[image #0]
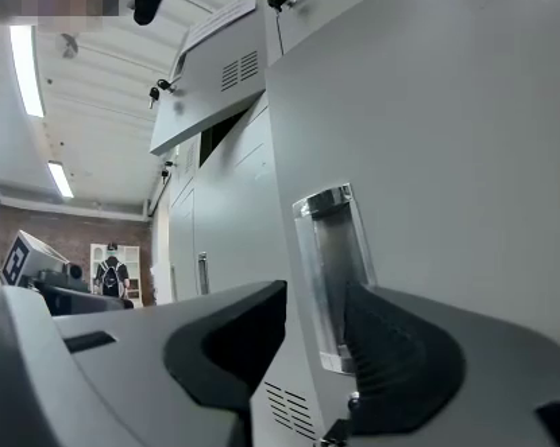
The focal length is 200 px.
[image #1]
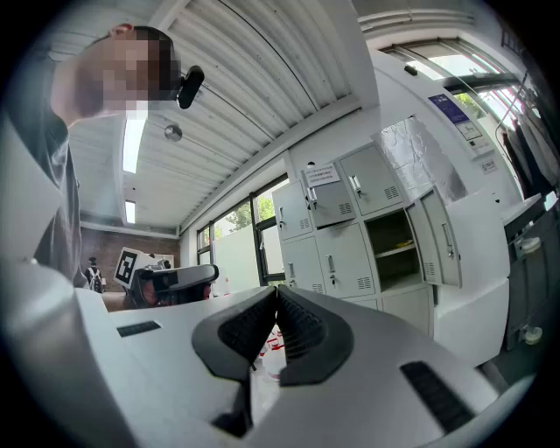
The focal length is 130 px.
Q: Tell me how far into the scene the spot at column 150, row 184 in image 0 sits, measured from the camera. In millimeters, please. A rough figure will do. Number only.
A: 3709
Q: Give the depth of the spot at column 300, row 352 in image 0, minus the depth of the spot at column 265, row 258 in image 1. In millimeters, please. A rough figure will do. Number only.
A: -1898
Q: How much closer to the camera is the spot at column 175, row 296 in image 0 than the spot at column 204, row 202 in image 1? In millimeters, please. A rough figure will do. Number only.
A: 2336
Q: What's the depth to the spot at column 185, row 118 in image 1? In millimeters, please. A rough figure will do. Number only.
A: 1175
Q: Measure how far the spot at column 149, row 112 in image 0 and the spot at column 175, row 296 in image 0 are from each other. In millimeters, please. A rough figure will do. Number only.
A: 2340
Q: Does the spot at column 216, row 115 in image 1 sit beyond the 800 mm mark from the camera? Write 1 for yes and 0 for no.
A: 1
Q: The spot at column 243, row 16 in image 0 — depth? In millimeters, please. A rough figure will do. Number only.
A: 301
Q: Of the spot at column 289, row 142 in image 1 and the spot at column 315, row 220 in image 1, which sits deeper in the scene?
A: spot at column 289, row 142 in image 1
